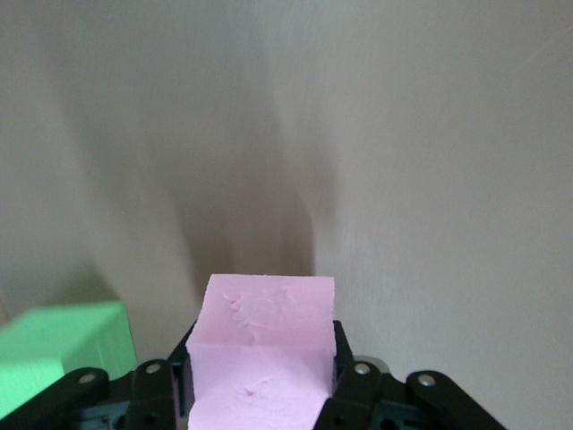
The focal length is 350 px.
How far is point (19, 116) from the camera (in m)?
0.194
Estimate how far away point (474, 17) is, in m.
0.184
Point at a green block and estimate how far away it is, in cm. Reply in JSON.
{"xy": [52, 340], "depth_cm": 18.1}
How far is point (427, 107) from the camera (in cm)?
19.4
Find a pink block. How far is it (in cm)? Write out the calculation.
Position in the image: (261, 345)
Edges: (189, 352), (335, 352)
Size in pixels = 335 - 189 = 146 px
True size ~ 5.5 cm
Distance from the camera = focal length * true size / size in pixels = 350 * 5.5 / 146 = 13.2 cm
